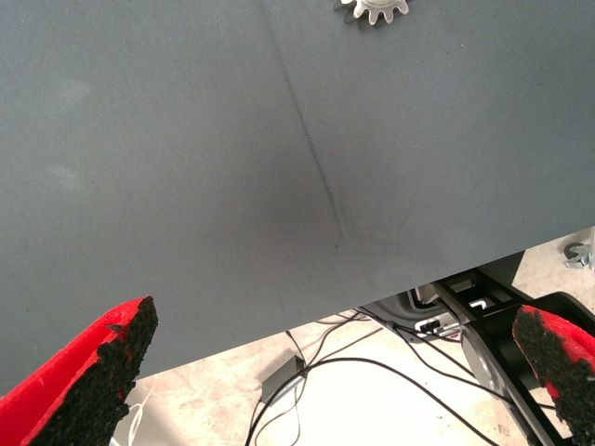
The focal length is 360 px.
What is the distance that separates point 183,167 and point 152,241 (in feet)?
0.220

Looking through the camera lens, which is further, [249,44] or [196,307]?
[196,307]

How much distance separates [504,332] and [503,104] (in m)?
0.440

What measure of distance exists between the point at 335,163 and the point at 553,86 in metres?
0.172

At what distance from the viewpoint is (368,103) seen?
259 millimetres

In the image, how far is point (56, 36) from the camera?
22.4 cm

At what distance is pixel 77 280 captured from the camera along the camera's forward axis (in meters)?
0.294

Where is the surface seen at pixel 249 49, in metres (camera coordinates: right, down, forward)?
(-0.036, -0.117, 0.237)

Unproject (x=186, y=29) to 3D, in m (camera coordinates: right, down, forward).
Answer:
(-0.075, -0.126, 0.229)

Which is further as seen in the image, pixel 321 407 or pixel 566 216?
pixel 321 407

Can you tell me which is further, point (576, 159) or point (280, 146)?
point (576, 159)

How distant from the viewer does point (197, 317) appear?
0.320 m

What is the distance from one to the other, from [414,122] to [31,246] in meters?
0.308

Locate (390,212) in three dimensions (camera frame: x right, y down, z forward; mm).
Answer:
(71, -13, 297)

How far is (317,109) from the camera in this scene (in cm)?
25.7

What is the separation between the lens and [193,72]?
23.9 centimetres

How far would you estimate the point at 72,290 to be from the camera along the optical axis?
29.8 centimetres

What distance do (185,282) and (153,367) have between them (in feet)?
0.336

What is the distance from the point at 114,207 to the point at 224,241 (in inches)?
3.36

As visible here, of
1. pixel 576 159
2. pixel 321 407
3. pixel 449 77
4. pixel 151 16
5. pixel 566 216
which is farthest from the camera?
pixel 321 407

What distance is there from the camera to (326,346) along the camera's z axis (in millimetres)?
1596

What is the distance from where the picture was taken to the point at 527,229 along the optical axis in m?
0.316

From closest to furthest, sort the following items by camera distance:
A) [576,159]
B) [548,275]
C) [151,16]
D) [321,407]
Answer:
[151,16]
[576,159]
[548,275]
[321,407]
